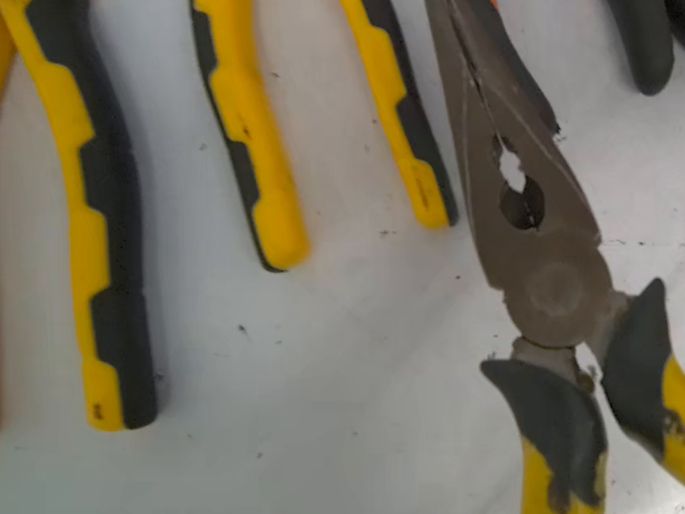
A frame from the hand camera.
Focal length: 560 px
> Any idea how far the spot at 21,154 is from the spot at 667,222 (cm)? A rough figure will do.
About 18 centimeters.
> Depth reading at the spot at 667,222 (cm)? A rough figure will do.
About 15 centimeters.
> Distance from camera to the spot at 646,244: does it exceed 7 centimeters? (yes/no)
Yes.
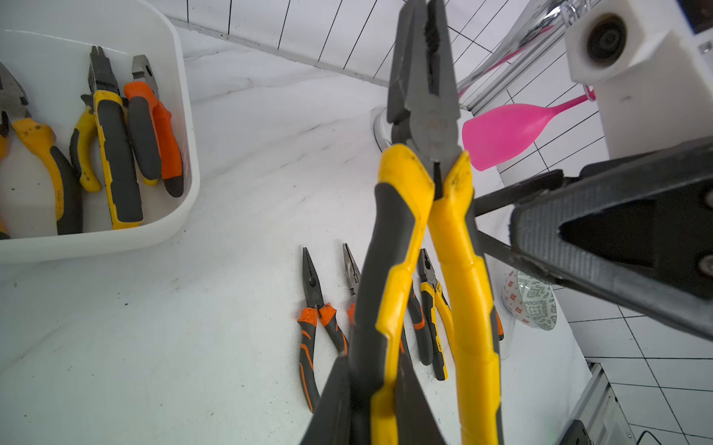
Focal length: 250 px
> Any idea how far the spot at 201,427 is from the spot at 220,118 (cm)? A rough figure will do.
About 31 centimeters.
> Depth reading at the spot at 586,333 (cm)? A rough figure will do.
About 63 centimeters.
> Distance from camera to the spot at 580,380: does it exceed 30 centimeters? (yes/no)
Yes.
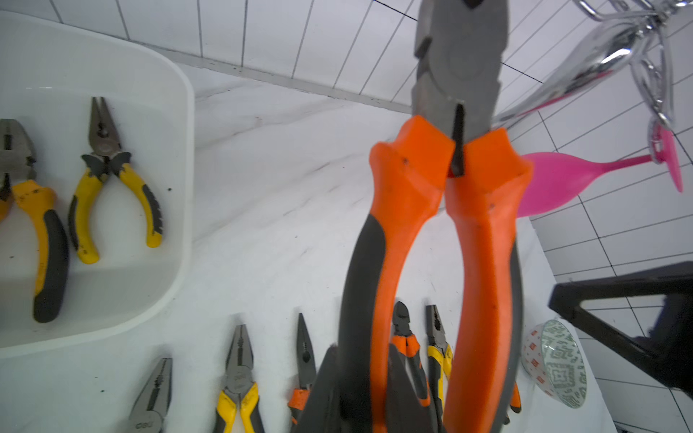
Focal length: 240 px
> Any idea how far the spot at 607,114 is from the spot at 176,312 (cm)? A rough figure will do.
About 83 centimeters.
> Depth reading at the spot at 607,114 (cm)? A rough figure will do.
About 53 centimeters.
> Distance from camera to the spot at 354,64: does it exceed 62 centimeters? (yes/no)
No.
